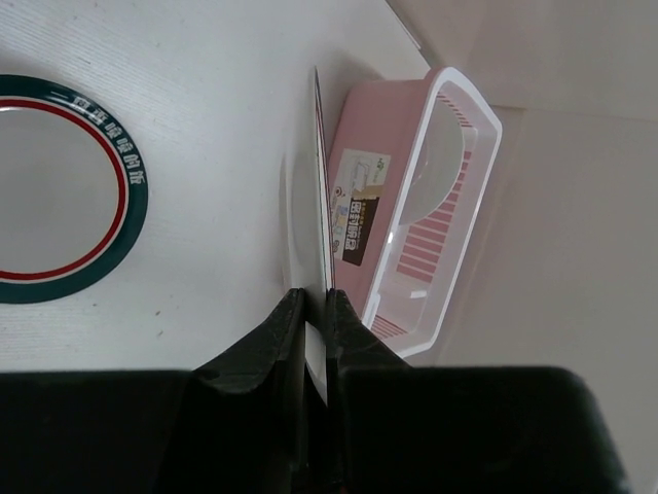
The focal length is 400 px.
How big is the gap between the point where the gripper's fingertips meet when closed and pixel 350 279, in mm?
390

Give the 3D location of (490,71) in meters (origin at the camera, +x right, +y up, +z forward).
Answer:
(0.295, 0.336, 0.741)

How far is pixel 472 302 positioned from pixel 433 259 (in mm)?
177

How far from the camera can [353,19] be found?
550 mm

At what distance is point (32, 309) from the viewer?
0.342m

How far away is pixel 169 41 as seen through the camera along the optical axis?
0.366 metres

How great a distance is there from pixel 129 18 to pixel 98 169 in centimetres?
12.9

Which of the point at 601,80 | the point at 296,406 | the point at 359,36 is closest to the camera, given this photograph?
the point at 296,406

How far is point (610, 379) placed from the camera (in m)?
0.719

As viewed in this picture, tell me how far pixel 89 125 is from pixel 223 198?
6.45 inches

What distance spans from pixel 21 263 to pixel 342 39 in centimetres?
46.1

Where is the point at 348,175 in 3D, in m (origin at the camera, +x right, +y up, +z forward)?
(0.022, 0.107, 0.558)

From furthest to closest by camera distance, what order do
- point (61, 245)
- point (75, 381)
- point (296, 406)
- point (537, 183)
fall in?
point (537, 183) > point (61, 245) > point (296, 406) > point (75, 381)

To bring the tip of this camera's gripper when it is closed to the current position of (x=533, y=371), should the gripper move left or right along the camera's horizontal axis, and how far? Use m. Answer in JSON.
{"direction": "right", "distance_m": 0.023}

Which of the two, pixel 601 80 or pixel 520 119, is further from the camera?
pixel 520 119

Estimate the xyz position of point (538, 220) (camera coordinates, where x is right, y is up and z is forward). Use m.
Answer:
(0.417, 0.065, 0.809)

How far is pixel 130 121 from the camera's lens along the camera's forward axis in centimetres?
36.0

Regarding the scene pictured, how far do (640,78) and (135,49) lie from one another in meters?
0.699

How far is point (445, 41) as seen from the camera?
0.694 meters

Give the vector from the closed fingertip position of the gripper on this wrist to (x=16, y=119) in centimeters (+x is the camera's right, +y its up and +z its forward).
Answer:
(-22.6, 11.4, 14.3)

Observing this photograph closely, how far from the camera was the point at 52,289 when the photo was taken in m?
0.339

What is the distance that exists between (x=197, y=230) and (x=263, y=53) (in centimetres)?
21.3

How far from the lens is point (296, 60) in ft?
1.618

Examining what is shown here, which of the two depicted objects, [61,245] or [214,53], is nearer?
[61,245]

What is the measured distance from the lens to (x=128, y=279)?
15.89 inches

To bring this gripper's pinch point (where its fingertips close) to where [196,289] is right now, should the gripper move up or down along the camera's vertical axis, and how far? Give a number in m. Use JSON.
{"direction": "down", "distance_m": 0.027}

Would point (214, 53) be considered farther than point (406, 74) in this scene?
No
